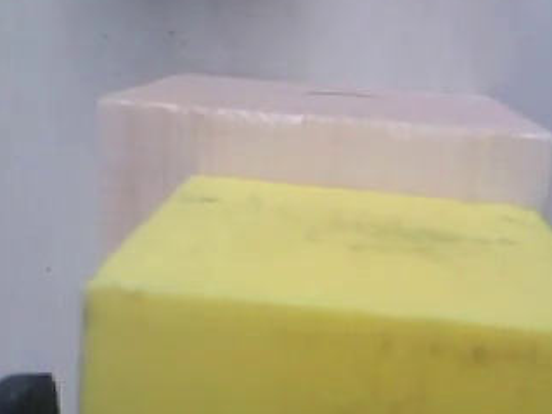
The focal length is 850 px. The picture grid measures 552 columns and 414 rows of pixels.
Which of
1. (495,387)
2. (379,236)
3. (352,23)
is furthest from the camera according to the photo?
(352,23)

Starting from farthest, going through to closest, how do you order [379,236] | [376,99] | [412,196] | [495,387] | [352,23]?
[352,23] → [376,99] → [412,196] → [379,236] → [495,387]

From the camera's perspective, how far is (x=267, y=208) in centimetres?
12.7

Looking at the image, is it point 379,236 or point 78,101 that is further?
point 78,101

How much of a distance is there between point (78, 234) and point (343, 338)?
159mm

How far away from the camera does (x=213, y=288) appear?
0.291 feet

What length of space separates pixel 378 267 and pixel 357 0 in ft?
0.425

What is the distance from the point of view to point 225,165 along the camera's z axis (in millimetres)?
148

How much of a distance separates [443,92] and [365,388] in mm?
143

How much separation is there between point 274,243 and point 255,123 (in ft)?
0.137

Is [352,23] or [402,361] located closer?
[402,361]

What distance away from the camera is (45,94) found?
0.228 m

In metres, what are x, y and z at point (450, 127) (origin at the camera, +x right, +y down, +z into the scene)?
(0.030, -0.014, 0.145)

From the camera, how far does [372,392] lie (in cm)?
8.8

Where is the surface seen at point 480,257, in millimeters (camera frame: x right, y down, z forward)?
(27, 7, 111)

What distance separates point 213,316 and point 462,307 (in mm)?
26

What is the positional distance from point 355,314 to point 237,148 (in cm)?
6.6

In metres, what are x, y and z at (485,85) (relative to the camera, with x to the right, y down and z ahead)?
(0.054, -0.031, 0.217)

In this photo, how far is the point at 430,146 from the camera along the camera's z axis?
5.68 inches

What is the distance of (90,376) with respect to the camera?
0.294 feet

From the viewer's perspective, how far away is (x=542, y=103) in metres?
0.217

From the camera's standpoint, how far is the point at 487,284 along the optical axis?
98mm

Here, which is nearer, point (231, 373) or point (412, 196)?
point (231, 373)
